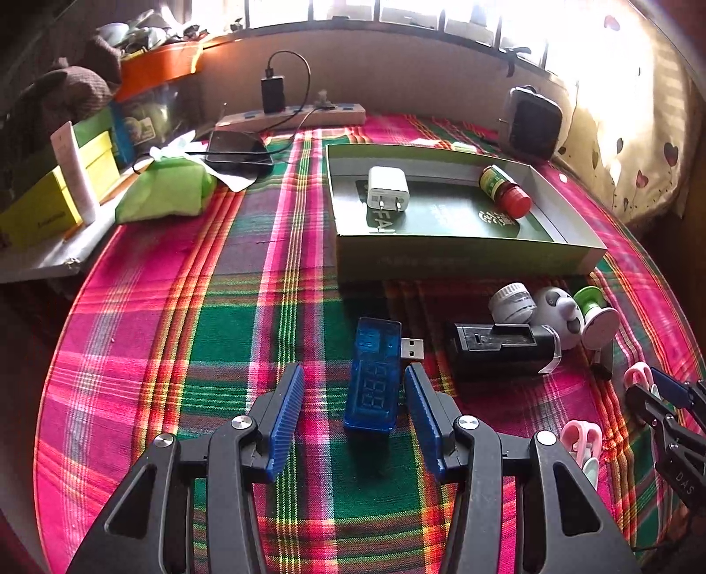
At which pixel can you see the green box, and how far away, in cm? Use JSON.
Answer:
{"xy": [468, 261], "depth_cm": 15.6}

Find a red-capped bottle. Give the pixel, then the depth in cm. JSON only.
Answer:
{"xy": [505, 191], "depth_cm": 21.1}

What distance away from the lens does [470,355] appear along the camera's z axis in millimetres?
116

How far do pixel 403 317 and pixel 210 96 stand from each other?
653mm

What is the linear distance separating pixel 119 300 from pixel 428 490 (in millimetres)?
229

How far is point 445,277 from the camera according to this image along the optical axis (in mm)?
166

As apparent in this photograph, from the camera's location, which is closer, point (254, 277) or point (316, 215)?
point (254, 277)

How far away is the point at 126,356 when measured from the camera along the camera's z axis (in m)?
0.123

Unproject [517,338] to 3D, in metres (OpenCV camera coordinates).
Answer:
(0.085, 0.020, 0.120)

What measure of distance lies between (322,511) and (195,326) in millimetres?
120

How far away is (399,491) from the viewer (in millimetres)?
94

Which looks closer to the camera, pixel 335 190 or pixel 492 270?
pixel 492 270

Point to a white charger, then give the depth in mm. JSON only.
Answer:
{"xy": [387, 188], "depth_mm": 200}

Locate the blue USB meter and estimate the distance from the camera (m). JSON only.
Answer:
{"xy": [373, 380], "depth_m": 0.113}

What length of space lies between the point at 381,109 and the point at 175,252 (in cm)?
52.5

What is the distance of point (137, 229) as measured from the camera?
0.657ft

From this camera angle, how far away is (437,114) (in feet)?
1.596

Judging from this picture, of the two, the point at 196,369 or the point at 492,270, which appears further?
the point at 492,270

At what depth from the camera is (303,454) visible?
0.340ft

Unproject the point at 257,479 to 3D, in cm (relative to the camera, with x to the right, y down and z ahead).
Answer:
(-2.7, 5.1, 6.2)

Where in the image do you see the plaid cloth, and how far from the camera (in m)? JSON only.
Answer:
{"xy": [177, 336], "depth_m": 0.136}

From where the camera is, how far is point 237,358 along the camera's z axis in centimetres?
13.1
